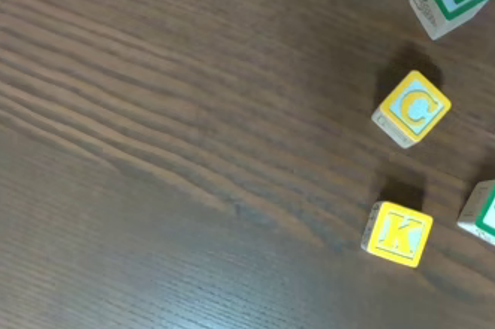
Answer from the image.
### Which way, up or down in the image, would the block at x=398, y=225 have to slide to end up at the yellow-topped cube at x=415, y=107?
up

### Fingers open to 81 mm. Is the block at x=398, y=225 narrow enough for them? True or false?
true

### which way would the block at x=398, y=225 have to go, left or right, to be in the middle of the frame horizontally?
left

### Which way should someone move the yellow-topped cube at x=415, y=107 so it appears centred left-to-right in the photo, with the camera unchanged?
left

